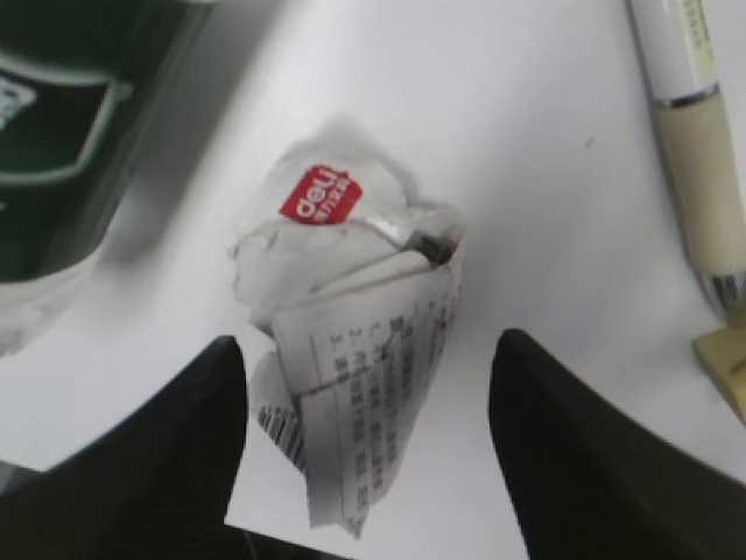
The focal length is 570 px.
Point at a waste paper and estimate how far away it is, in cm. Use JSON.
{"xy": [350, 338], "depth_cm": 10.9}
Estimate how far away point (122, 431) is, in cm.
8.3
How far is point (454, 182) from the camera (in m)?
0.126
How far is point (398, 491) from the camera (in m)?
0.163
